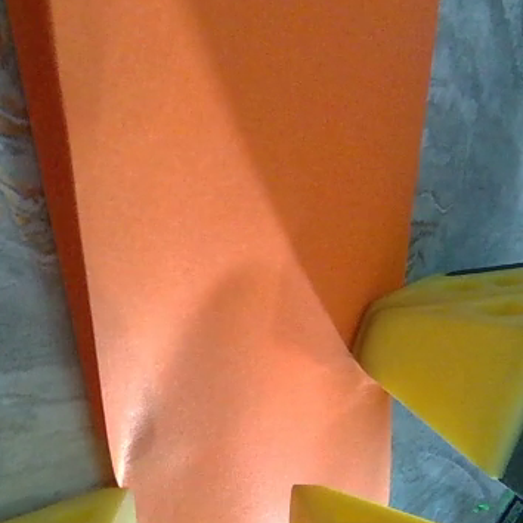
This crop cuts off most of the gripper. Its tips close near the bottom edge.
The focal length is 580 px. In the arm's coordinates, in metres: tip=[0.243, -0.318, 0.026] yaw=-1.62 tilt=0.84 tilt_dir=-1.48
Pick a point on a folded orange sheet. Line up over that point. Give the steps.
Folded orange sheet: at (240, 167)
Spot straight below the gripper: (159, 487)
Error right in the image ≈ 0.016 m
Error up in the image ≈ 0.053 m
Image right, in the arm's axes = (cos(yaw), sin(yaw)) = (cos(-1.62), sin(-1.62)) = (-0.049, -0.999)
Image up, in the arm's axes = (-sin(yaw), cos(yaw)) = (0.999, -0.049)
Move = error right × image right + error up × image up = 0.016 × (-0.049, -0.999) + 0.053 × (0.999, -0.049) = (0.052, -0.019) m
New position = tip + move = (0.243, -0.318) + (0.052, -0.019) = (0.295, -0.337) m
Length of the move = √(0.052² + (-0.019)²) = 0.055 m
Already lined up (within 0.02 m)? 0.055 ≥ 0.02, so no
